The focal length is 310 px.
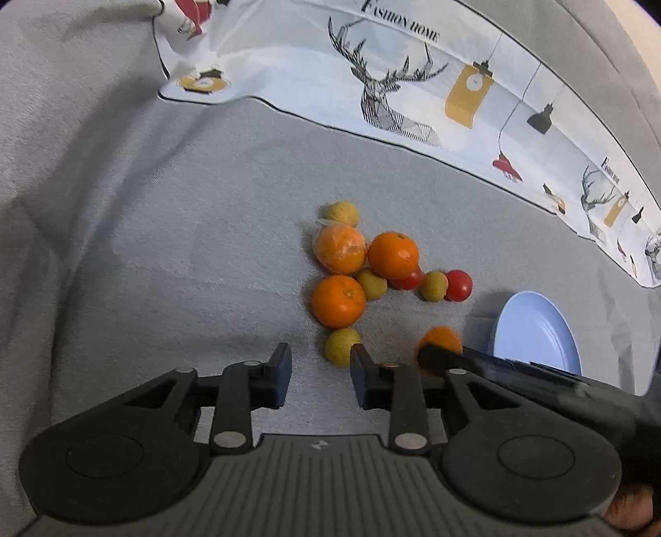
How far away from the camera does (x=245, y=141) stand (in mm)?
263

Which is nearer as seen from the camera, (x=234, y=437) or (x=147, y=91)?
(x=234, y=437)

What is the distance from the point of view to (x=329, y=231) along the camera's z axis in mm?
224

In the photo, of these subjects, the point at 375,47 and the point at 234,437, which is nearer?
the point at 234,437

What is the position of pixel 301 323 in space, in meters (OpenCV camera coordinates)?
(-0.016, 0.034, 0.217)

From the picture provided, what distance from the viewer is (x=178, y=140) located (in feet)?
0.80

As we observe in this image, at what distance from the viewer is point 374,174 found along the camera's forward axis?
31.0 cm

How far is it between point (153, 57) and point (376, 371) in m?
0.30

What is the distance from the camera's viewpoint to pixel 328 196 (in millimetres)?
275

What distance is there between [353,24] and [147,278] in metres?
0.41

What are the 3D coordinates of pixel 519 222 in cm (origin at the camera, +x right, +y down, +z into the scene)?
(29.1, -7.9, 38.3)

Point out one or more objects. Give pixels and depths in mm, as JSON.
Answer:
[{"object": "grey cloth", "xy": [165, 248], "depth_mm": 202}, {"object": "light blue plate", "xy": [537, 335], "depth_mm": 298}]

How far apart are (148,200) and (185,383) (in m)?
0.18

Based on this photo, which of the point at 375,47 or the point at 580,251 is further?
the point at 580,251

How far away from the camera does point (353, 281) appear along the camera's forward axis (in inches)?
8.54

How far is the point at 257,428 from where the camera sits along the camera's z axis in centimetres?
17.7

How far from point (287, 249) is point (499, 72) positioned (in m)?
0.46

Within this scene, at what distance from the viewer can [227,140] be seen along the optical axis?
0.842 feet
